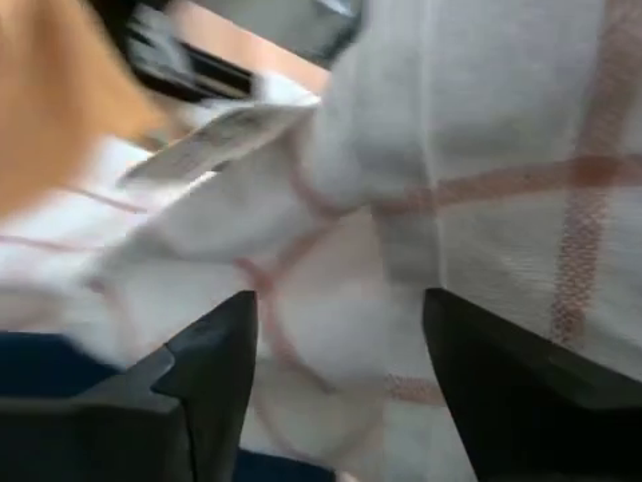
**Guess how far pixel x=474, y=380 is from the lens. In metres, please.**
0.084 m

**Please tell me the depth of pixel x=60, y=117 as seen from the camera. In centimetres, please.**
31.5 cm

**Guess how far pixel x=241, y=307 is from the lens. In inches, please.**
3.7 in

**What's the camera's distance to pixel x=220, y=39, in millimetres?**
580 mm

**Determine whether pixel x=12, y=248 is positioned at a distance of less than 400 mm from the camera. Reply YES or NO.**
YES

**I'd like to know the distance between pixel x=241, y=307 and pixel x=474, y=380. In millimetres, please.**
49 mm

